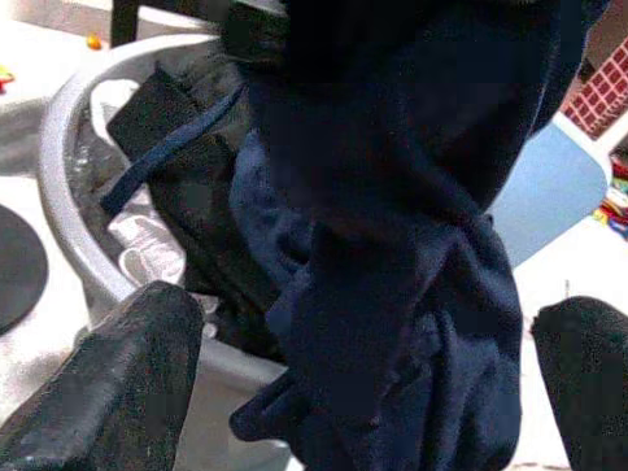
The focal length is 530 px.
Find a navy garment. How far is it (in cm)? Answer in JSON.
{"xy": [397, 325], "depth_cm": 17.7}
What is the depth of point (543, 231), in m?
0.503
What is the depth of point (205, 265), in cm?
28.6
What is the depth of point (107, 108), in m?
0.355
